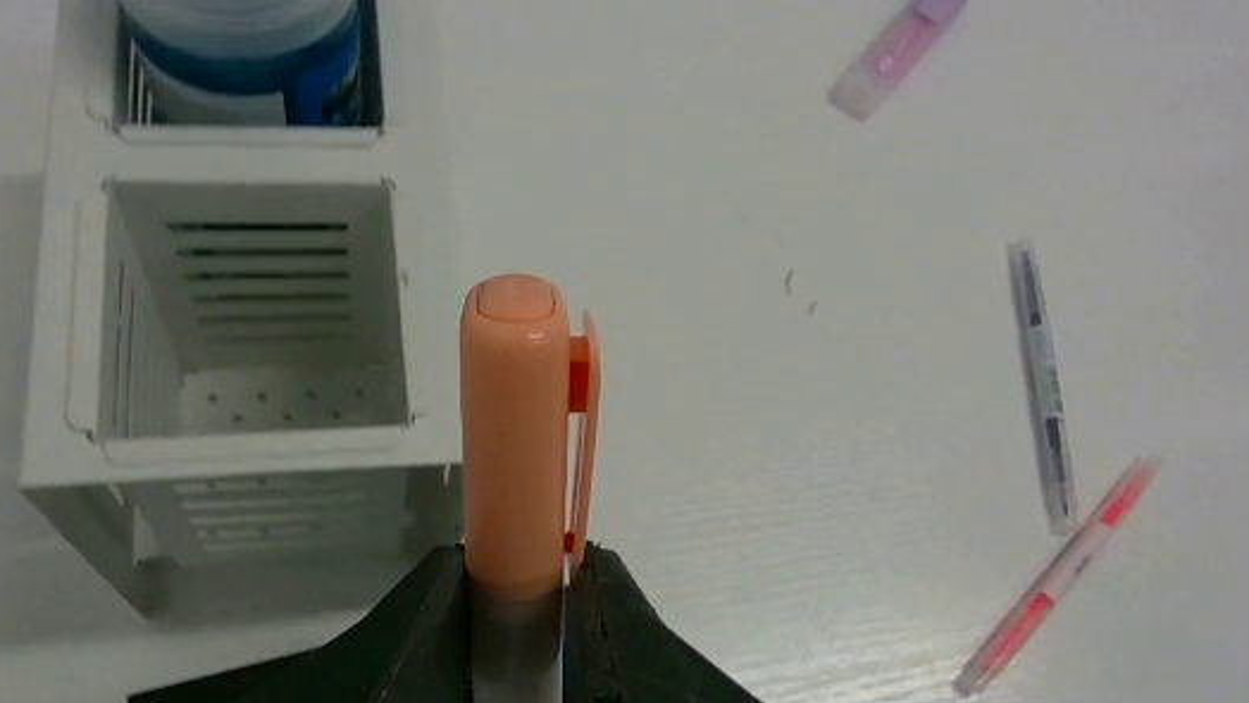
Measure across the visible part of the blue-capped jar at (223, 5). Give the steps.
Real size ≈ 6.0 cm
Opposite edges: (122, 5), (358, 5)
Size in the image = 358 − 122 = 236 px
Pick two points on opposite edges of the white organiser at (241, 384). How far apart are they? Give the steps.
Real size ≈ 10.5 cm
Opposite edges: (42, 256), (461, 283)
Size in the image = √((461 − 42)² + (283 − 256)²) = 420 px
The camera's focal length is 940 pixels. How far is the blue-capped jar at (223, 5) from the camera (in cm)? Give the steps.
Distance from the camera = focal length × real size / size in the image = 940 × 6.0 / 236 = 23.9 cm
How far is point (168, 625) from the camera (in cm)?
32.7
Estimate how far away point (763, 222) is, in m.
0.44
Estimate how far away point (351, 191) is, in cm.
25.8
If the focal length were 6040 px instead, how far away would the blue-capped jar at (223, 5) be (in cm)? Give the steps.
Distance from the camera = focal length × real size / size in the image = 6040 × 6.0 / 236 = 153.6 cm
